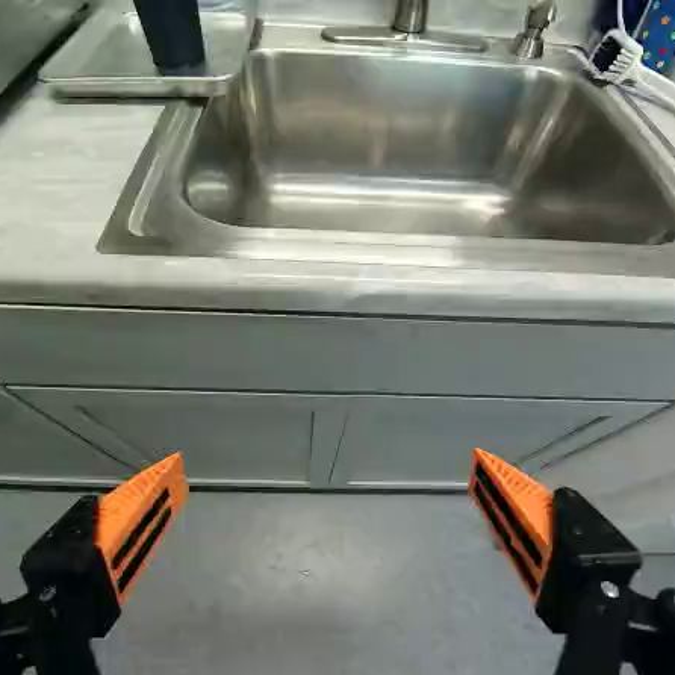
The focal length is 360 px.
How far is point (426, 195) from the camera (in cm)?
65.3
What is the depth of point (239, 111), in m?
0.537
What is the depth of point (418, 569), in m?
0.991
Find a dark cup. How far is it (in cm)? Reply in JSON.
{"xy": [173, 35], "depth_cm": 43.2}
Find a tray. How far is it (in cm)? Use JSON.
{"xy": [74, 71], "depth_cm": 41.6}
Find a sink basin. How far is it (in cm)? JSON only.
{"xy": [432, 150], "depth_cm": 63.8}
